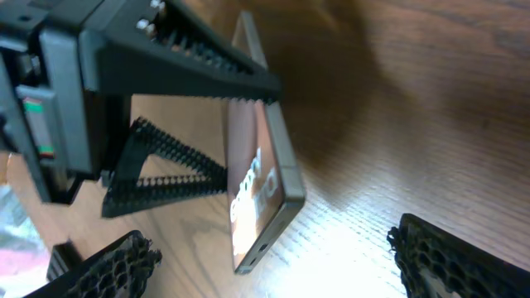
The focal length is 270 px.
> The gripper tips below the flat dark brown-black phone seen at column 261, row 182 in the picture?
yes
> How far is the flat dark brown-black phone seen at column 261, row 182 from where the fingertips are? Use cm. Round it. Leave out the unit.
3
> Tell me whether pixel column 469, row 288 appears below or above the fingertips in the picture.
below
